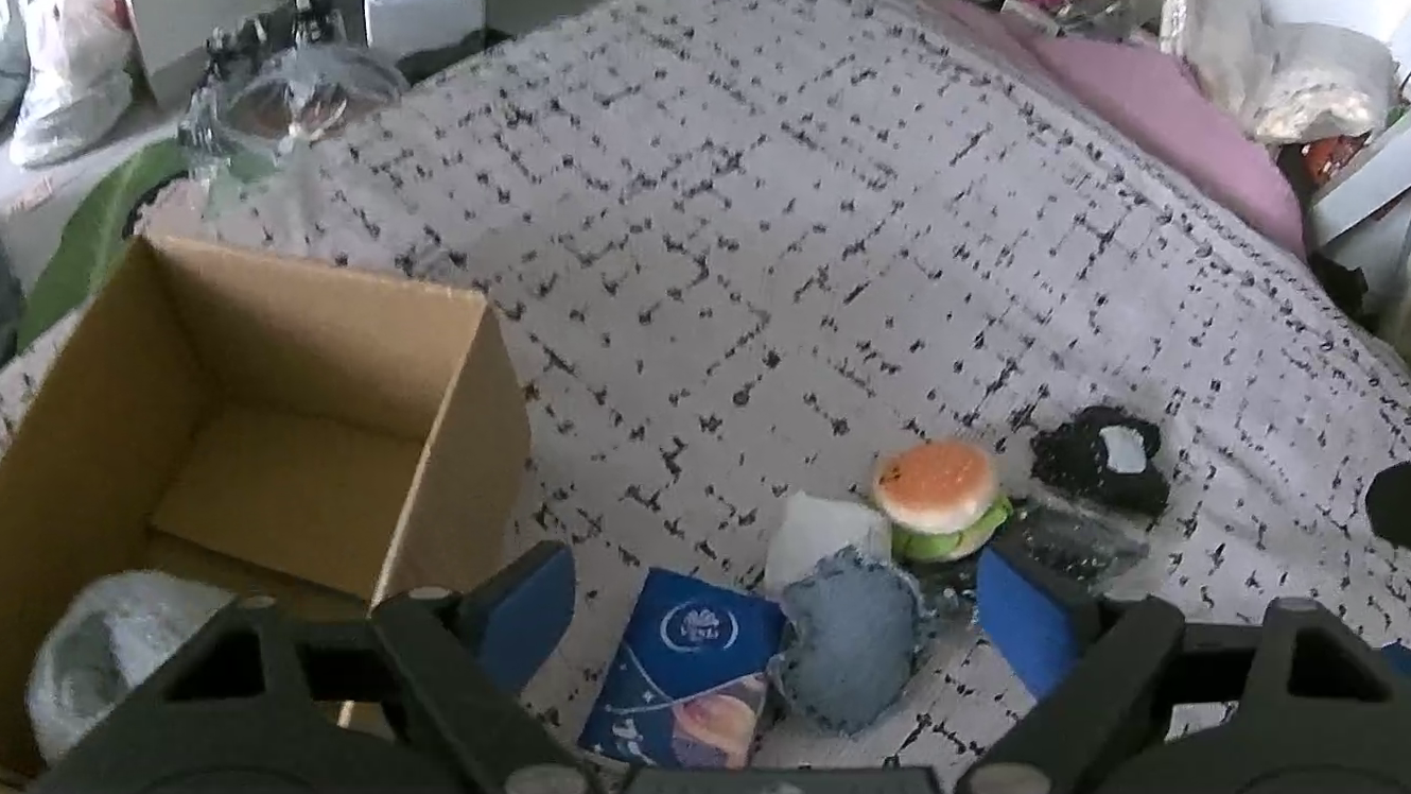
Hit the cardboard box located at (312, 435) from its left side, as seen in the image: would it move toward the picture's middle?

yes

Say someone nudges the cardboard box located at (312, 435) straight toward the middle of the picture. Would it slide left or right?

right

